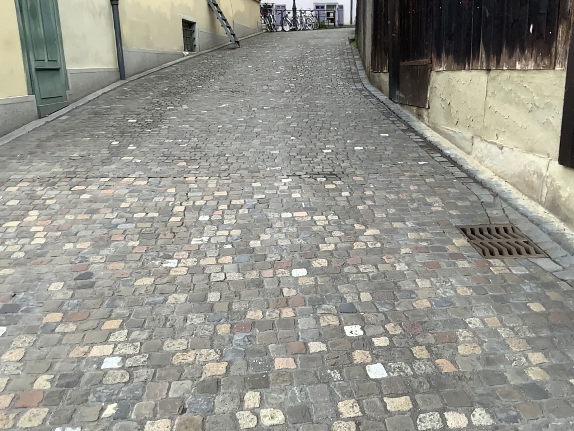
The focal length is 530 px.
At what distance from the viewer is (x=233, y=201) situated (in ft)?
13.5

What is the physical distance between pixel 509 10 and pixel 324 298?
9.24 feet

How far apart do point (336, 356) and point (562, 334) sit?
1.05 meters

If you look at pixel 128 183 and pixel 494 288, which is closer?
pixel 494 288

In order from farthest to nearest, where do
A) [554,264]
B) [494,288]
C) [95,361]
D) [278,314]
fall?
[554,264] > [494,288] > [278,314] > [95,361]

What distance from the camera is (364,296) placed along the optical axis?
2.78 m

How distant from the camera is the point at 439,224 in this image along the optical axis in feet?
12.1

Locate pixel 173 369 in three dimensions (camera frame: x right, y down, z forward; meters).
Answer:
(-0.48, 0.65, 2.26)

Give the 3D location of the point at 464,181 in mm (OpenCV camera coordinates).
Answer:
(1511, -291, 4550)

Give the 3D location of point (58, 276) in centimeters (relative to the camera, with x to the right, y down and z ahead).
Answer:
(-131, 35, 303)

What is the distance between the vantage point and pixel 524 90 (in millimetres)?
3920

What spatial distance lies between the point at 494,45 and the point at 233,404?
367 centimetres

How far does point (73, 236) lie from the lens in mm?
3549

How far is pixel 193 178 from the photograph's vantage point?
4.62 m

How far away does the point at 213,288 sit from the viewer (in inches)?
115

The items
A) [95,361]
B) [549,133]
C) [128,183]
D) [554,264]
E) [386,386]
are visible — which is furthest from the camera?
[128,183]

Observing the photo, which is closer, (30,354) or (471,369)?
(471,369)

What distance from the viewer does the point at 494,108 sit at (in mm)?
4471

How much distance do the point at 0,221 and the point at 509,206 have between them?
3700 mm

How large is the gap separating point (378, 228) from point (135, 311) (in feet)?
5.59

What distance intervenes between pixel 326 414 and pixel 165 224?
2135 millimetres

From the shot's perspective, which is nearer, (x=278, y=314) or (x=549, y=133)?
(x=278, y=314)

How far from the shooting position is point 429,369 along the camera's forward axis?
220 centimetres
